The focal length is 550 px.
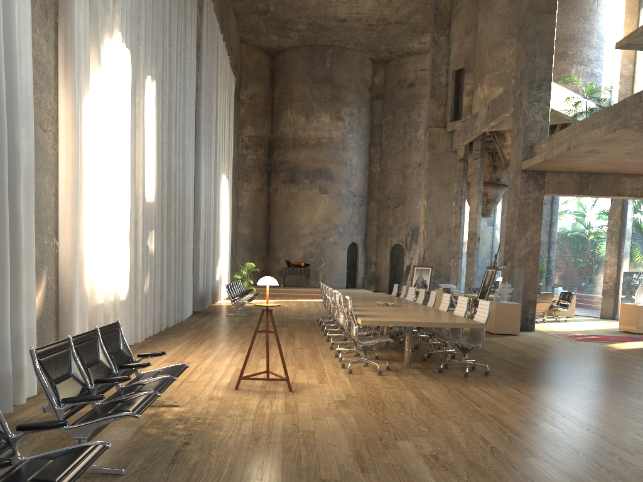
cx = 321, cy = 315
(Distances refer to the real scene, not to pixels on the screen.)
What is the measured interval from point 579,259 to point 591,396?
105 ft

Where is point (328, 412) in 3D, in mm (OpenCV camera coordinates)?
(71, 947, 5413)

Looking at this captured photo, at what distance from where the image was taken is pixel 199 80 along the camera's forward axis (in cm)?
1440

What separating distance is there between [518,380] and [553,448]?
9.45 ft

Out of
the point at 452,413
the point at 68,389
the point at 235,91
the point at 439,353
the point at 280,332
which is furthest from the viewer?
the point at 235,91

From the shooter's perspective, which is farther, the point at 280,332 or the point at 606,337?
the point at 606,337

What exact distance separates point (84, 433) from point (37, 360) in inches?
22.2

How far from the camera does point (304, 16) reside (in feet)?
74.0

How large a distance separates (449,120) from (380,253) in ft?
31.1

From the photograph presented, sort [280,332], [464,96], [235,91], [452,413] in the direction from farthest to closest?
[235,91]
[464,96]
[280,332]
[452,413]

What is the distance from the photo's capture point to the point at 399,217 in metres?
27.0

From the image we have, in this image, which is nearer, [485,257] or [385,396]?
[385,396]

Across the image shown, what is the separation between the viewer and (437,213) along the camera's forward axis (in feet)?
65.7

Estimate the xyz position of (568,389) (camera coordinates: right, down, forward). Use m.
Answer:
(3.07, 0.92, 6.87)

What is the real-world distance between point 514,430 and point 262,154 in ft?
79.0

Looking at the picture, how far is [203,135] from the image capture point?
1482 centimetres

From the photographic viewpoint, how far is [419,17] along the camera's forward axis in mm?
22309

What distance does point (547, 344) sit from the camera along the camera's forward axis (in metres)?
11.1

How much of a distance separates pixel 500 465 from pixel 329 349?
557cm

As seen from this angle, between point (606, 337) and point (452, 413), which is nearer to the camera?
point (452, 413)

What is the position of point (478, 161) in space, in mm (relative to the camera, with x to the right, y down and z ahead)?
(5420, -5329, 19089)

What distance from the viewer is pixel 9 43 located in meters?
4.66

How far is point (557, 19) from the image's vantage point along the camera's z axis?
15529mm
